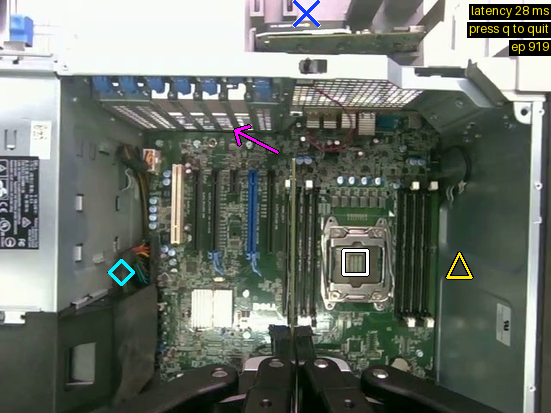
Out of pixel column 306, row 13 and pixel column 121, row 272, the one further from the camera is pixel column 306, row 13.
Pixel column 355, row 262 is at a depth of 37.7 cm.
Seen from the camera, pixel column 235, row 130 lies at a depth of 37.2 cm.
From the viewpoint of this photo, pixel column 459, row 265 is 33.7 cm away.
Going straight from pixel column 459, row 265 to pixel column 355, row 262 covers 10.4 cm.
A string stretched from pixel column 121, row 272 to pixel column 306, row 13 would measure 34.0 cm.
